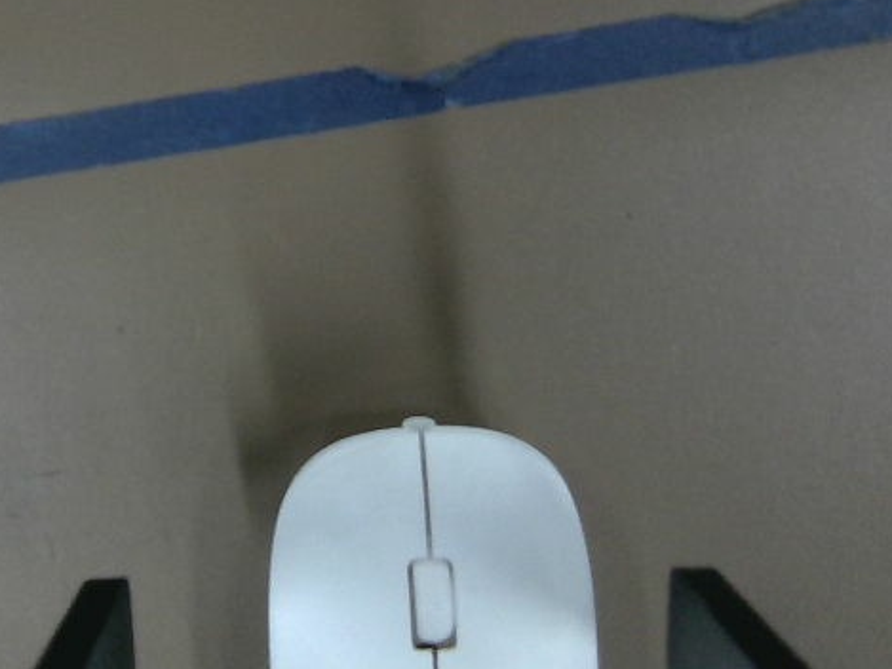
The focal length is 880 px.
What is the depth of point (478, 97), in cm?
15.2
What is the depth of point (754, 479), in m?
0.167
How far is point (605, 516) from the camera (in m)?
0.169
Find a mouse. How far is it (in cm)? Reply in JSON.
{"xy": [432, 605], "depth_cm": 15.0}
